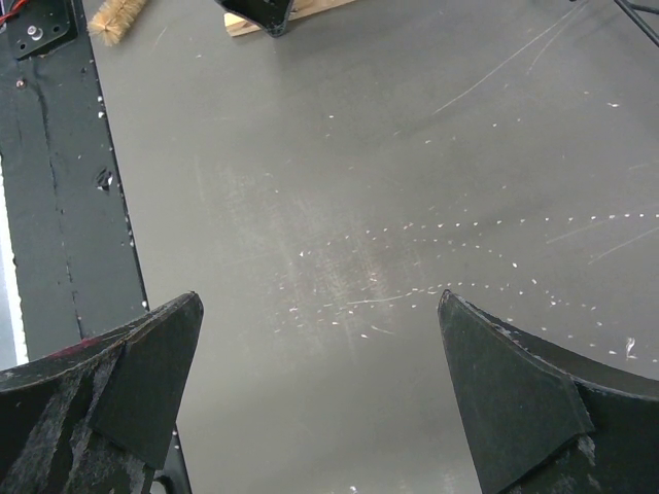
Q: how far are the fingertips from the brush near (115,15)? In centimetres, please.
=> approximately 37.5 cm
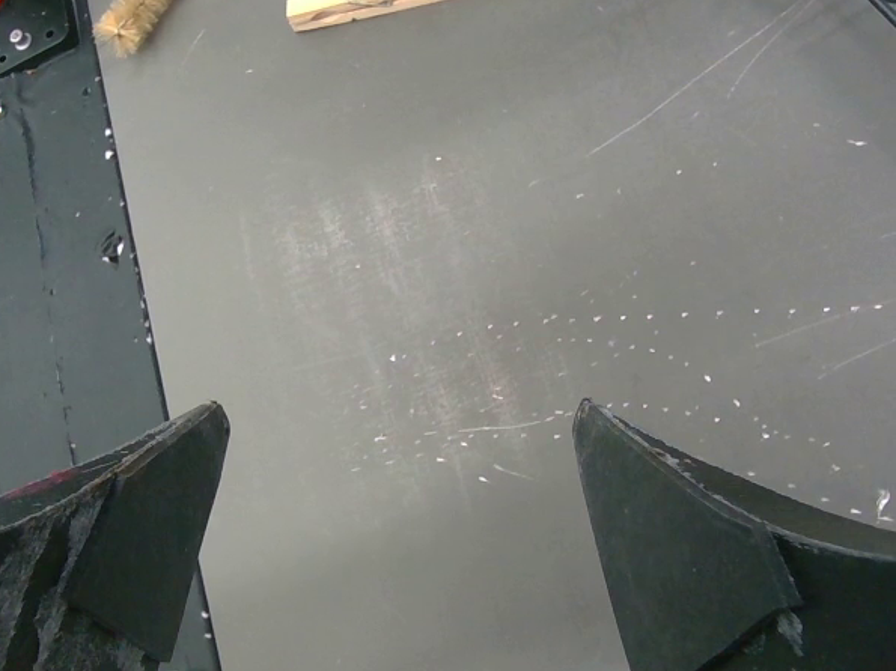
Q: how far are the fingertips from the brush? In centimetres, please.
=> approximately 37.2 cm
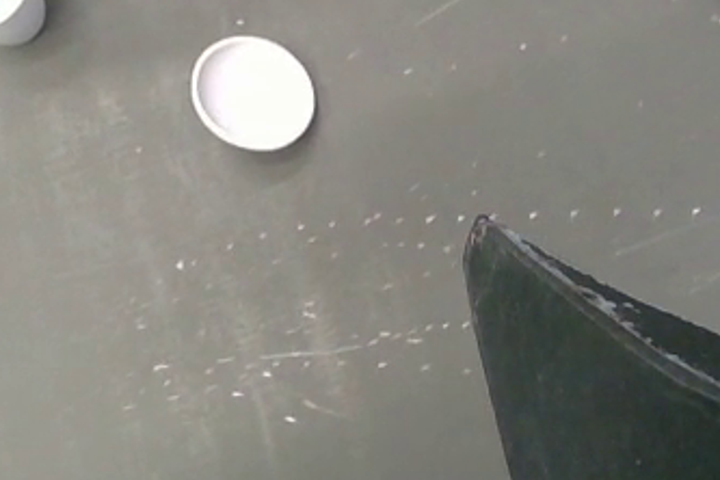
Q: how far are the fingertips from the small white round dish near (251,91)? In centimetres, please.
=> approximately 21.3 cm
